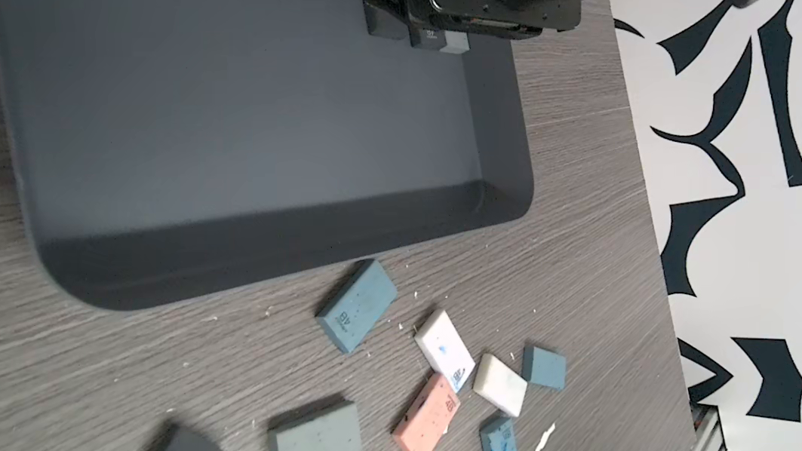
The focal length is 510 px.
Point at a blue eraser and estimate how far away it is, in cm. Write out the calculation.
Location: (348, 320)
Opposite edges: (330, 338), (387, 275)
Apparent size = sqrt((387 - 330)^2 + (338 - 275)^2) = 85 px
Physical size ≈ 4.6 cm
Distance = focal length * physical size / apparent size = 510 * 4.6 / 85 = 27.6 cm
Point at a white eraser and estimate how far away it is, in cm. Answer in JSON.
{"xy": [438, 339], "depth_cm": 31.9}
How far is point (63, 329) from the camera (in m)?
0.19
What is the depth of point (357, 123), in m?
0.30
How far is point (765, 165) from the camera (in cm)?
57.8
